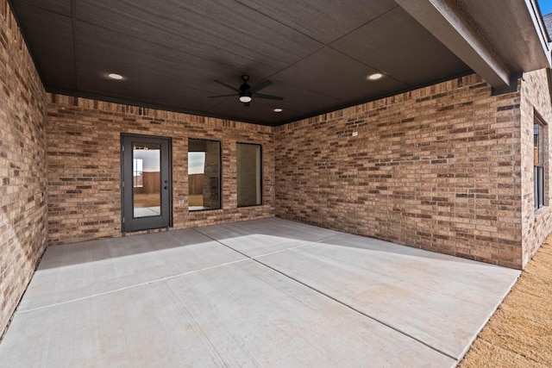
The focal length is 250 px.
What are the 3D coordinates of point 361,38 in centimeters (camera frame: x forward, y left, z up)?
(300, -103, 174)

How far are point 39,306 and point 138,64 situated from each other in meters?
3.22

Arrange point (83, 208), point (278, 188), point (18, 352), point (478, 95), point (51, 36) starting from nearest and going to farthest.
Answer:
point (18, 352) → point (51, 36) → point (478, 95) → point (83, 208) → point (278, 188)

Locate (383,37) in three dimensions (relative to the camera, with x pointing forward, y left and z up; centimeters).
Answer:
(298, -127, 174)

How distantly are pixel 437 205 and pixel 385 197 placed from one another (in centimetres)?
94

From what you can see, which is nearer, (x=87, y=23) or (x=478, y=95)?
(x=87, y=23)

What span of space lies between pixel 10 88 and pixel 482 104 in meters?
5.98

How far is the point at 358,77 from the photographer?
13.8 ft

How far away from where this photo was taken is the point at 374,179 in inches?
205

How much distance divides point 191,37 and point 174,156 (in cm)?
356

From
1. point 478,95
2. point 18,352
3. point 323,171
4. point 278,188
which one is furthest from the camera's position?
point 278,188

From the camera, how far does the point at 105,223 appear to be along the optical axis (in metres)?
5.23

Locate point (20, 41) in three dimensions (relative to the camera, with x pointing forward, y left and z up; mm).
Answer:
(2854, 2908, 1618)

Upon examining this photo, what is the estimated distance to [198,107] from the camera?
594 centimetres

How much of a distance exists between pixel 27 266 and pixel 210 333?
2.65 m

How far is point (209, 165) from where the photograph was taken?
840 cm

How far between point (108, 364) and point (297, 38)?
3.54 metres

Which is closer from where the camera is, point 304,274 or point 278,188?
point 304,274

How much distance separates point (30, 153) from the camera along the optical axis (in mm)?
3363

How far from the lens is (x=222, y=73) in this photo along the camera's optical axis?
4.00m

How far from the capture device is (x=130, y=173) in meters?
5.54

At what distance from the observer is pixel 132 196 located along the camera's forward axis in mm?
5551

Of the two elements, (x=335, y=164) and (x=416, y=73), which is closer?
(x=416, y=73)
